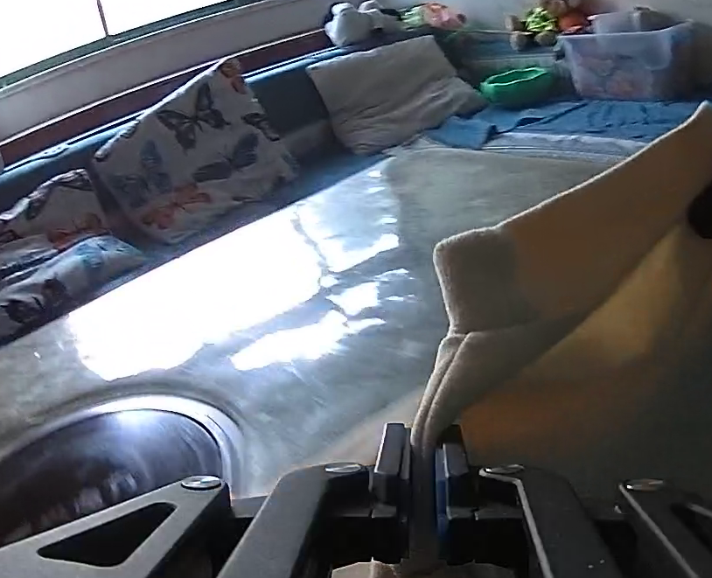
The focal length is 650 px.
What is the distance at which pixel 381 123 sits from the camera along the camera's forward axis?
2328 millimetres

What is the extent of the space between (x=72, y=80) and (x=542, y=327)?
110.23 inches

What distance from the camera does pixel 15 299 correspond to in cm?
158.3

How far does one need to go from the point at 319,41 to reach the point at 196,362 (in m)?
2.599

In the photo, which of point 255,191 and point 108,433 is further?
point 255,191

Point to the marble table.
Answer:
[278,306]

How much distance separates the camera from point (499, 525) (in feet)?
0.324

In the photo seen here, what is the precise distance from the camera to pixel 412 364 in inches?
15.83

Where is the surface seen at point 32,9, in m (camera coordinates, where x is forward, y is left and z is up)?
(2.425, 1.454, 1.213)

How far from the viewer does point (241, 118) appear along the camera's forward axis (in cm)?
213.5

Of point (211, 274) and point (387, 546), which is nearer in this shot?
point (387, 546)

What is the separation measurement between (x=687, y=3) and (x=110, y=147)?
6.536ft

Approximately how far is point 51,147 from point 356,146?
1161 mm

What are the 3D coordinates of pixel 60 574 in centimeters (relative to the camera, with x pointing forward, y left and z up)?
(6.8, 3.6, -3.4)

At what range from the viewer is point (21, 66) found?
247.5cm

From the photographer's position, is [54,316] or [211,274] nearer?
[211,274]

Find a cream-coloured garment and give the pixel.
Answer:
(637,297)

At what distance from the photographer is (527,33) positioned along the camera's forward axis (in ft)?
7.645

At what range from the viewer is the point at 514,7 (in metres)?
2.507
